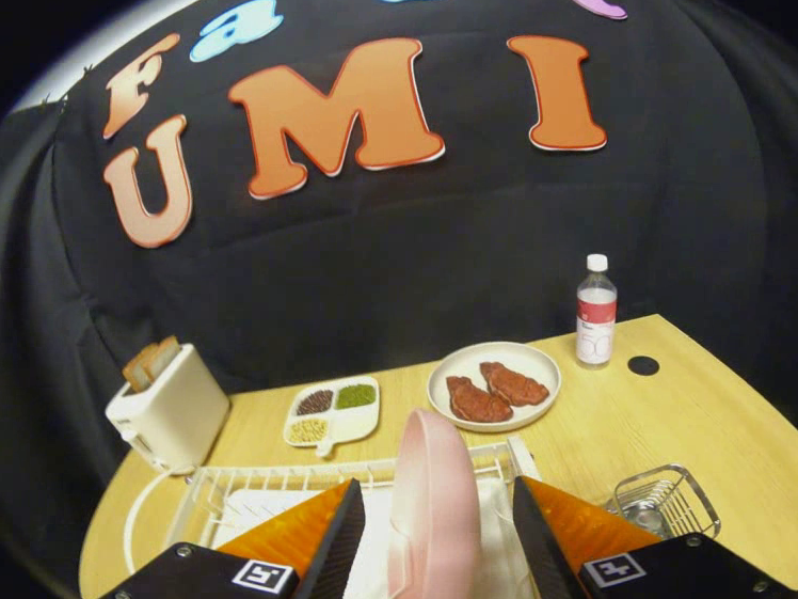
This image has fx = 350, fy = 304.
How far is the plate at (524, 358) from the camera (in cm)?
52.2
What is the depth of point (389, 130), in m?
0.462
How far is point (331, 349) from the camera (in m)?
0.683
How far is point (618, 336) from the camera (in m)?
0.583
